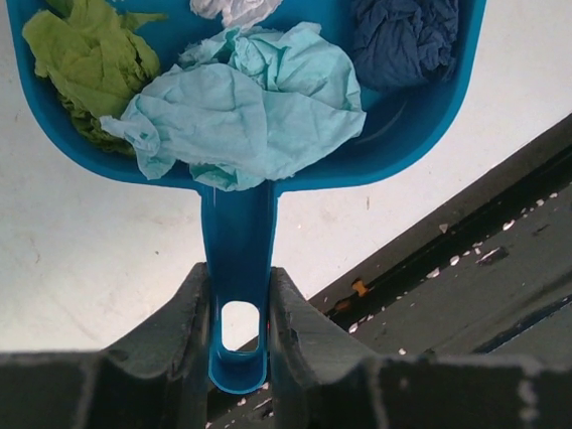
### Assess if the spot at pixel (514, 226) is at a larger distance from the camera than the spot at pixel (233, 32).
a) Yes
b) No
a) Yes

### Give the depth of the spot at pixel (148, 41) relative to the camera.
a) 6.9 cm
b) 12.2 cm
b) 12.2 cm

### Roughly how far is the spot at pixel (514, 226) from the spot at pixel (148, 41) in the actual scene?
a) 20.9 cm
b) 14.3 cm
a) 20.9 cm

